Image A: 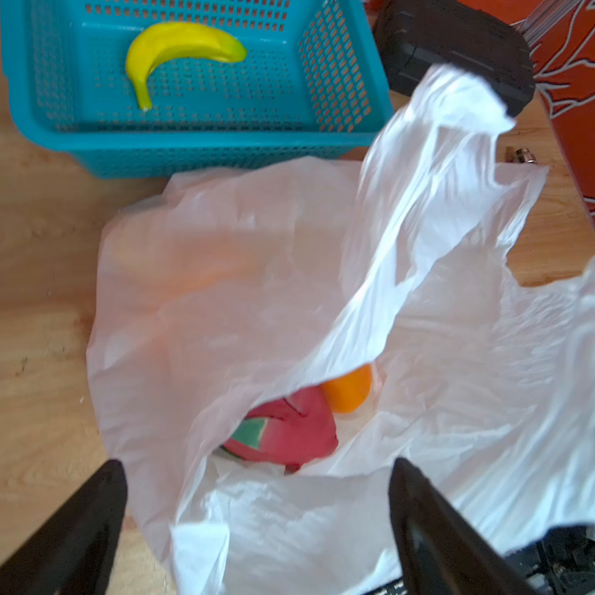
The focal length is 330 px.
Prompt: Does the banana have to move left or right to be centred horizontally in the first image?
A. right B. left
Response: A. right

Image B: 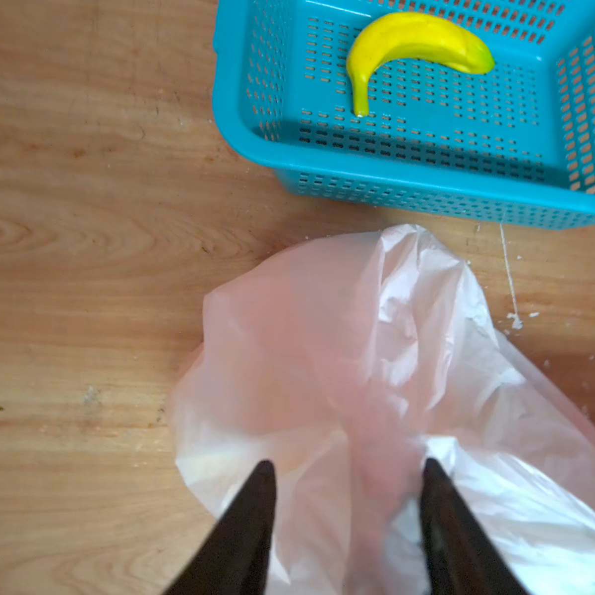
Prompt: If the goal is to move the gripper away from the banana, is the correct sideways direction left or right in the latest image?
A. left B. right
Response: A. left

